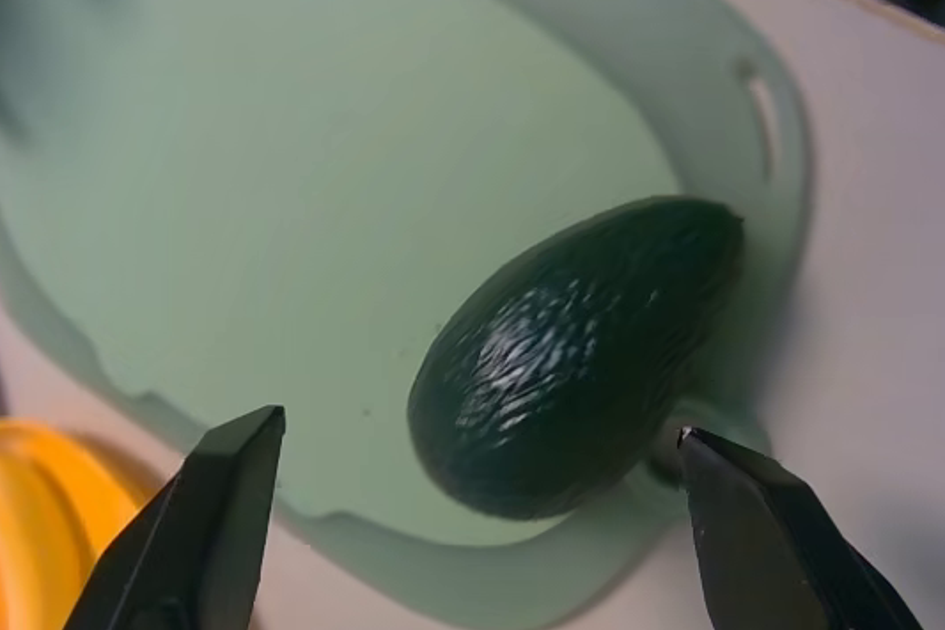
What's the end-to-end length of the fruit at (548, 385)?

End to end, the fruit at (548, 385) spans about 3.2 inches.

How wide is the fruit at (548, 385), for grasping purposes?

The width across the fruit at (548, 385) works out to 2.0 inches.

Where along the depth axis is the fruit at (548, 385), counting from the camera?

The fruit at (548, 385) appears at a camera distance of 5.7 inches.

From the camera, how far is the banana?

The camera is separated from the banana by 13.0 inches.

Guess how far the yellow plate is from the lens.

The camera's distance to the yellow plate comes out to 13.0 inches.

